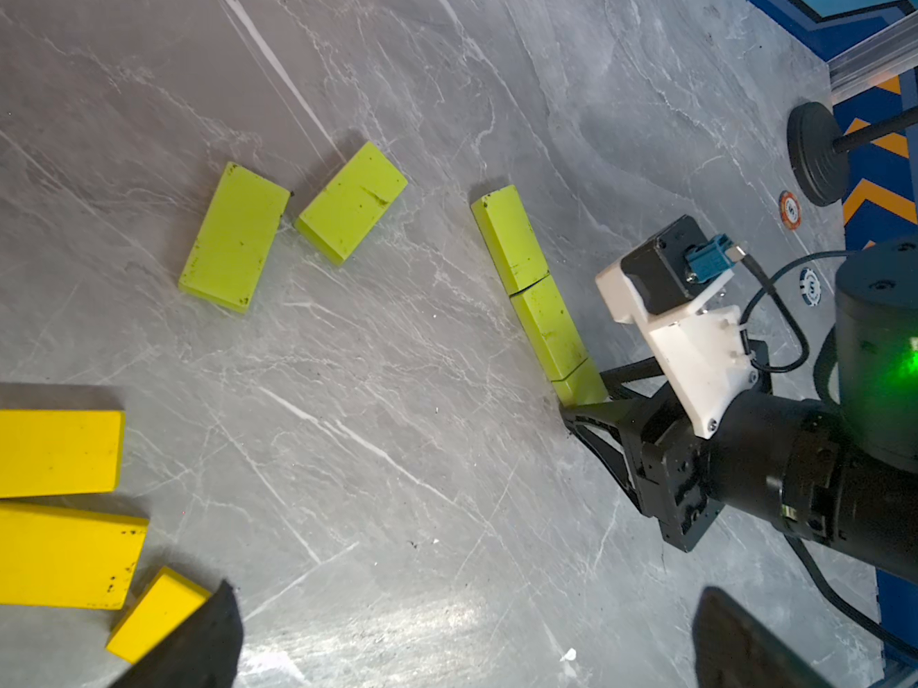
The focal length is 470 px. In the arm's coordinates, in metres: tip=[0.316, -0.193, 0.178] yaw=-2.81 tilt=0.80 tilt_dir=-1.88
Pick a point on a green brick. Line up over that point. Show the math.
Green brick: at (581, 388)
Where the gripper would land: (301, 505)
Offset right in the image: about 0.174 m
Offset up in the image: about 0.060 m
Image right, in the arm's axes = (cos(yaw), sin(yaw)) = (cos(-2.81), sin(-2.81)) = (-0.946, -0.326)
Image up, in the arm's axes = (-sin(yaw), cos(yaw)) = (0.326, -0.946)
Move = offset right * image right + offset up * image up = 0.174 * (-0.946, -0.326) + 0.060 * (0.326, -0.946) = (-0.145, -0.113) m
New position = tip + move = (0.316, -0.193) + (-0.145, -0.113) = (0.171, -0.306) m
Length of the move = sqrt((-0.145)^2 + (-0.113)^2) = 0.184 m
Lined up to begin with (within 0.02 m)? 0.184 >= 0.02, so no
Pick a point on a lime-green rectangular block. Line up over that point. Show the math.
Lime-green rectangular block: at (502, 217)
Where the gripper would land: (301, 505)
Offset right in the image: about 0.110 m
Offset up in the image: about 0.158 m
Image right, in the arm's axes = (cos(yaw), sin(yaw)) = (cos(-2.81), sin(-2.81)) = (-0.946, -0.326)
Image up, in the arm's axes = (-sin(yaw), cos(yaw)) = (0.326, -0.946)
Move = offset right * image right + offset up * image up = 0.110 * (-0.946, -0.326) + 0.158 * (0.326, -0.946) = (-0.053, -0.185) m
New position = tip + move = (0.316, -0.193) + (-0.053, -0.185) = (0.263, -0.378) m
Length of the move = sqrt((-0.053)^2 + (-0.185)^2) = 0.192 m
Lined up to begin with (within 0.02 m)? 0.192 >= 0.02, so no
